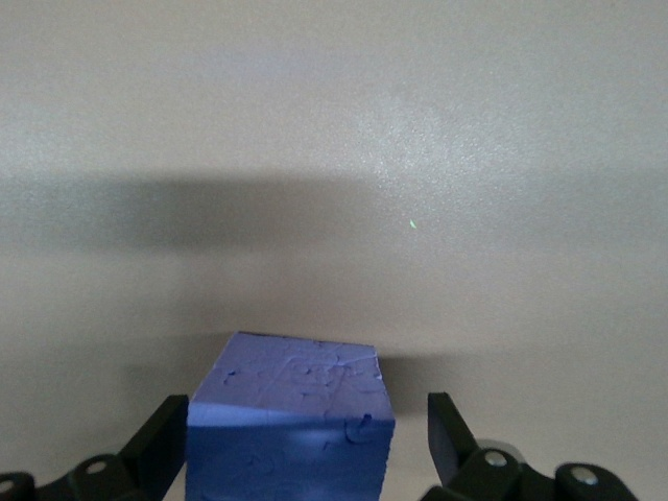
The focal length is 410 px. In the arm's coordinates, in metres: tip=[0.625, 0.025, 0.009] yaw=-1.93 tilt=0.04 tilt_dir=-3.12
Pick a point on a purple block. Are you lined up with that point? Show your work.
Purple block: pixel (290, 420)
Spot straight below the gripper: (309, 399)
Offset right in the picture ≈ -0.003 m
Offset up in the picture ≈ 0.017 m, after correcting for the viewing angle (in raw pixels, the point is below the landing spot)
Picture right, in the arm's axes = (cos(yaw), sin(yaw)) = (cos(-1.93), sin(-1.93)) = (-0.352, -0.936)
Picture up, in the arm's axes = (-sin(yaw), cos(yaw)) = (0.936, -0.352)
Move = offset right × picture right + offset up × picture up = -0.003 × (-0.352, -0.936) + 0.017 × (0.936, -0.352) = (0.017, -0.003) m
Goal = tip + move = (0.625, 0.025) + (0.017, -0.003) = (0.642, 0.022) m
Length of the move = √(0.017² + (-0.003)²) = 0.017 m
Lined up (within 0.02 m)? 0.017 < 0.02, so yes
